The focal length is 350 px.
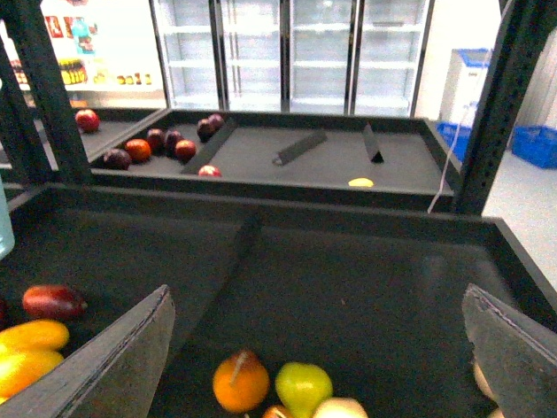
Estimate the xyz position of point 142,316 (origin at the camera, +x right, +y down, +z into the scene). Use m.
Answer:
(-0.032, 0.025, 0.083)

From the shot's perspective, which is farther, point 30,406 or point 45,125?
point 45,125

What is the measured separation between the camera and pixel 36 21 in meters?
0.820

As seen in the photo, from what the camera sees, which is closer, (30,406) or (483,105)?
(30,406)

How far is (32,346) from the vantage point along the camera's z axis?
525 mm

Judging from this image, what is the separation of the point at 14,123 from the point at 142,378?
109.0 centimetres

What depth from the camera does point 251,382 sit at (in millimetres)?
479

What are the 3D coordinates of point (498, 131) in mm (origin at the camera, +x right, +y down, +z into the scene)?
(466, -164, 739)

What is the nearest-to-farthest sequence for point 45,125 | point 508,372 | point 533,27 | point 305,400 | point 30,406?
point 30,406
point 508,372
point 305,400
point 533,27
point 45,125

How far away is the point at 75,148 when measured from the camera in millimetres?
972

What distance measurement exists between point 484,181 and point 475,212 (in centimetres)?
8.1

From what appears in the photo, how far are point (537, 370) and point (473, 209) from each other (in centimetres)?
88.2

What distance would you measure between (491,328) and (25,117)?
114.4cm

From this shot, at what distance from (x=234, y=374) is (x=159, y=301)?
444mm

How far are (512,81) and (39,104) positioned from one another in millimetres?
1082

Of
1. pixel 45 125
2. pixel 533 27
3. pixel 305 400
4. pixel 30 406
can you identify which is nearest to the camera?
pixel 30 406

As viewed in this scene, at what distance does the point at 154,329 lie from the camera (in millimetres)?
86

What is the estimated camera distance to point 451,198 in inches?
34.54

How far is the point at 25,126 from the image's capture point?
0.934 metres

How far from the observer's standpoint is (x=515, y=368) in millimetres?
78

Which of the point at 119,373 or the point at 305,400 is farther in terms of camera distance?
the point at 305,400

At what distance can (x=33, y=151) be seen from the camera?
0.971m

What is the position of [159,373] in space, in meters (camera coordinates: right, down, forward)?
(-0.031, 0.043, 0.091)
